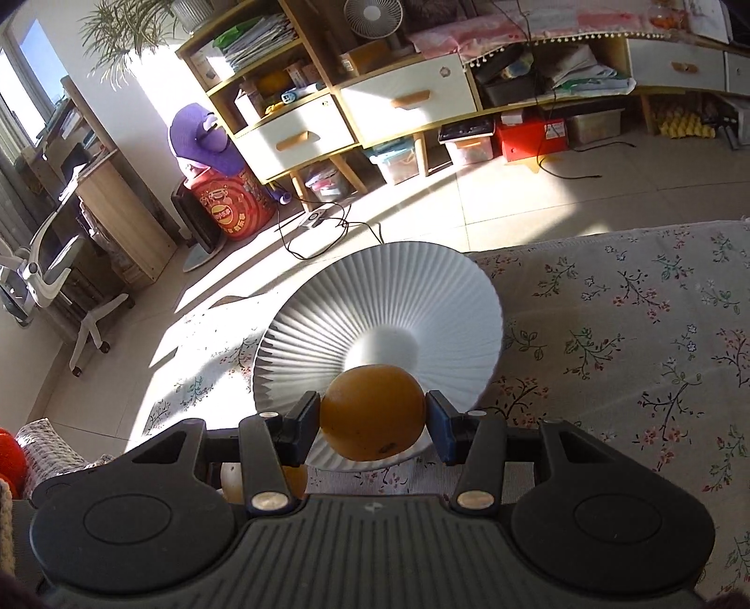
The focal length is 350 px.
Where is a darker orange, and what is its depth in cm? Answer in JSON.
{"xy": [372, 412], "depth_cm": 12.9}
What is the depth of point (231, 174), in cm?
115.3
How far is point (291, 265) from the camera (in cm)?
106.4
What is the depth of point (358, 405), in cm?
13.1
